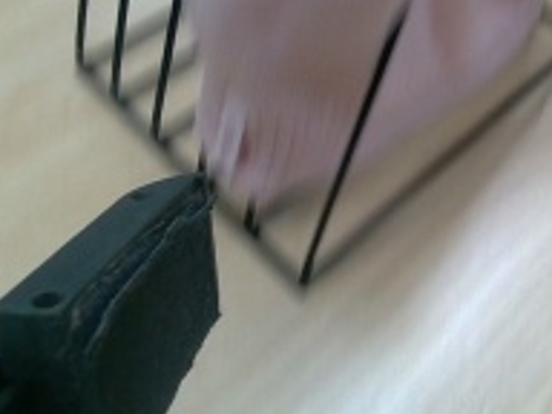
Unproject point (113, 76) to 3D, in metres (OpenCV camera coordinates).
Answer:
(-0.071, -0.059, 0.298)

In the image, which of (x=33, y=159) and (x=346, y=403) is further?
(x=33, y=159)

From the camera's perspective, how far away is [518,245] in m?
0.233

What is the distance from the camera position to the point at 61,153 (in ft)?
0.941

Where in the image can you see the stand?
(352,168)

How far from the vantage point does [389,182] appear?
0.256 metres

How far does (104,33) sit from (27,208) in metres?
0.101

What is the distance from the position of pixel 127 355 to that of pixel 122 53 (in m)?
0.239

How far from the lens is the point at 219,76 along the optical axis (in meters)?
0.202

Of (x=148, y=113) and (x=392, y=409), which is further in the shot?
(x=148, y=113)

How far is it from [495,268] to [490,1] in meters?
0.103

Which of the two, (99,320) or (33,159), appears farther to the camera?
(33,159)

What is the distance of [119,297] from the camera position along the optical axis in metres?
0.074

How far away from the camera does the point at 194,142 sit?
280mm

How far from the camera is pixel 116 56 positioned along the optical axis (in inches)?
11.56

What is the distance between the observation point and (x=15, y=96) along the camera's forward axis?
30.8cm

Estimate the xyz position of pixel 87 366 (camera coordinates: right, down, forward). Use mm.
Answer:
(-18, 16, 69)

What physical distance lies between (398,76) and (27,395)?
7.04 inches
